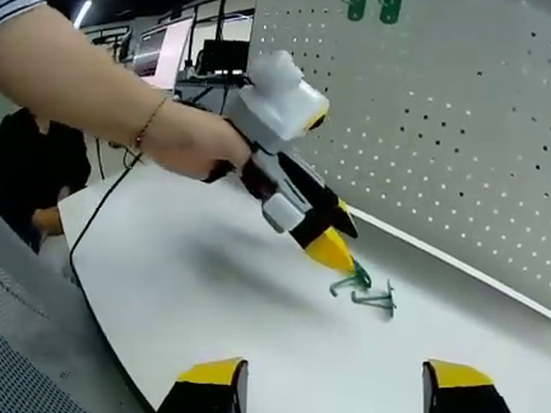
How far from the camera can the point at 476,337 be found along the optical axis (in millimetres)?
207

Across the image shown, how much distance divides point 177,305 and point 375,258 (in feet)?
0.81

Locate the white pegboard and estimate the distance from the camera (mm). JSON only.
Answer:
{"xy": [492, 142], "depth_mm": 231}

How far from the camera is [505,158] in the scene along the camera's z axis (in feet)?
0.74

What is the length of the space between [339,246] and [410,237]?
184 mm

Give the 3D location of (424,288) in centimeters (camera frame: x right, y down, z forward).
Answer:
(17.6, 9.8, 27.7)

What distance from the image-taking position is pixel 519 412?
115mm

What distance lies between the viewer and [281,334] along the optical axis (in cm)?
22.8

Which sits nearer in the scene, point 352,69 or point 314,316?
point 314,316

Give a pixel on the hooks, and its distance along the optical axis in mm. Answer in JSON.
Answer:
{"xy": [378, 301], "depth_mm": 261}

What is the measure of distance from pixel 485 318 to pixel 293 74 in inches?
13.16

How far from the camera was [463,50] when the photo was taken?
21.9 cm

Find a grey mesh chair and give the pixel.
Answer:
(10, 357)

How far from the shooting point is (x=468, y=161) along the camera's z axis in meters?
0.26

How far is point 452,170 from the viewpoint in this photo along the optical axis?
281 millimetres

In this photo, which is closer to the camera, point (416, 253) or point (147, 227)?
point (416, 253)

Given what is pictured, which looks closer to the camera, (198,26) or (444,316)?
(444,316)

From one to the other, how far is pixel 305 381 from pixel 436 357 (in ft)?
0.43

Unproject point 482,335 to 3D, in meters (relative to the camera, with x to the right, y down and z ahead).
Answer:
(0.225, 0.142, 0.207)

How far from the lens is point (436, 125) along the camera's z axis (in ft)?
0.91
